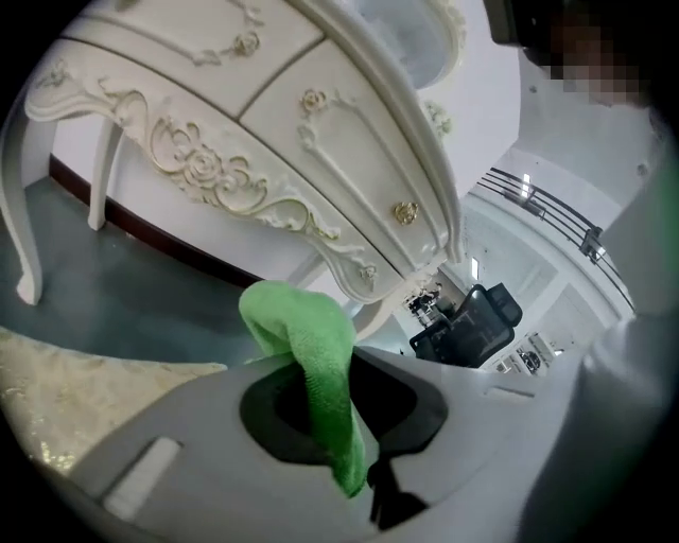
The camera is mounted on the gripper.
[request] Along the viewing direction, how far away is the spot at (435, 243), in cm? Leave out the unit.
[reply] 27.5
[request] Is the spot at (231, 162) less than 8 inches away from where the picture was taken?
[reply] yes
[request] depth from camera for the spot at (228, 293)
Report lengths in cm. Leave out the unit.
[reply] 65.8
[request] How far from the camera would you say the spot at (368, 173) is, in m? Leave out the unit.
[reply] 0.173
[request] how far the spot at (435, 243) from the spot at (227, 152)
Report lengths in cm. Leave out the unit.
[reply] 33.5
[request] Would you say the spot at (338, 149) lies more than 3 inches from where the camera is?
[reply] yes
